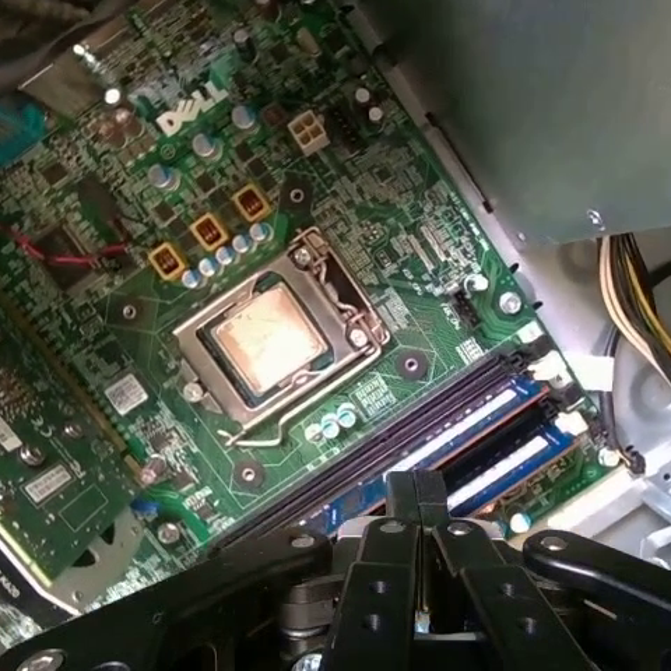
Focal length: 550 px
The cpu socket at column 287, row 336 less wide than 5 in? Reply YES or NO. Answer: YES
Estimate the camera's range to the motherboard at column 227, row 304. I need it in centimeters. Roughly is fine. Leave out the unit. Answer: 20
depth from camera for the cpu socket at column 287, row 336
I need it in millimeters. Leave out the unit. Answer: 200
